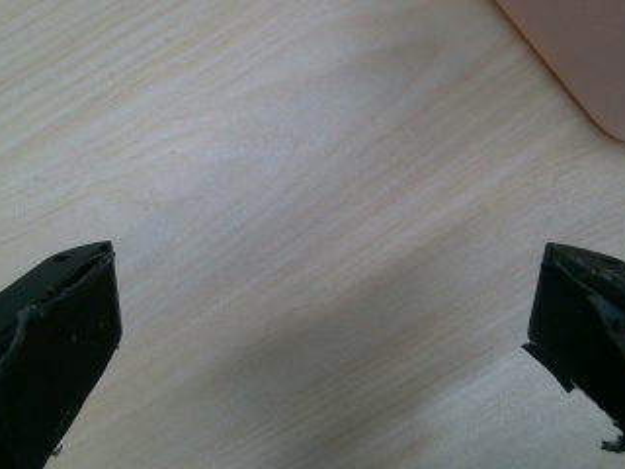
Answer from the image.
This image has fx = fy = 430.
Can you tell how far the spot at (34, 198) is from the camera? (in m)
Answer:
Maybe 0.147 m.
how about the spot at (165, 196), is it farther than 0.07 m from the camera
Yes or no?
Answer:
yes
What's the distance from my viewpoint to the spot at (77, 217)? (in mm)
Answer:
Roughly 145 mm from the viewpoint.
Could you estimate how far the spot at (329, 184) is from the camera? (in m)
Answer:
0.142 m.
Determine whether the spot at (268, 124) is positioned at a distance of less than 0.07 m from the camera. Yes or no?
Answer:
no
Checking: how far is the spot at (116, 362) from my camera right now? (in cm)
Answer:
13.6 cm.
